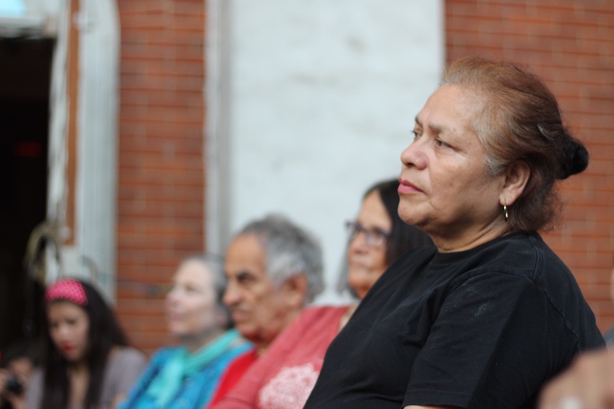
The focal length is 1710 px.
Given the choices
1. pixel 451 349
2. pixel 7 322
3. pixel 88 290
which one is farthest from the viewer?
pixel 7 322

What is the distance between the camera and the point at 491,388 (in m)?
2.78

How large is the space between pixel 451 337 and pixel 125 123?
639 cm

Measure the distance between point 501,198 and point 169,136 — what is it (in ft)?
19.6

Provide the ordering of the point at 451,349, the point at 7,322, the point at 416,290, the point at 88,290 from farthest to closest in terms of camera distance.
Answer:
the point at 7,322 > the point at 88,290 > the point at 416,290 > the point at 451,349

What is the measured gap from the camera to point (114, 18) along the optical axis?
9.02m

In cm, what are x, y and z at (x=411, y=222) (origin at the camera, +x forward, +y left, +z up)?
(340, -21, -4)

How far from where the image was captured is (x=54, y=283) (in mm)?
8578

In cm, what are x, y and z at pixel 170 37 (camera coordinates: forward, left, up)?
(922, 74, 90)

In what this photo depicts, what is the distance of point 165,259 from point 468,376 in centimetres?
638

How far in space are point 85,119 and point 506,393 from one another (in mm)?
6526

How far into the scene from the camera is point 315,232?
261 inches

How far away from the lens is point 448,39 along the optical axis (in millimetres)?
9297

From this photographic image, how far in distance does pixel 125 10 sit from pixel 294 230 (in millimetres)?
3281

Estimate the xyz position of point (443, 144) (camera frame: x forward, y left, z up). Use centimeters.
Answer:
(332, -26, 12)

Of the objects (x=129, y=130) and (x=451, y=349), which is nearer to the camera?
(x=451, y=349)

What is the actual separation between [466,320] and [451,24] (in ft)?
21.6

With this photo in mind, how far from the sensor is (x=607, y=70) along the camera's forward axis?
9602 millimetres

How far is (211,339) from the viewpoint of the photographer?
7.53 meters

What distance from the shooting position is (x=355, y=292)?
203 inches

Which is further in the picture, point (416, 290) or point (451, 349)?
point (416, 290)

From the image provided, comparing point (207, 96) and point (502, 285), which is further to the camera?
point (207, 96)

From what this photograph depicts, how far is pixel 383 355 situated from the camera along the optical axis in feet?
10.3
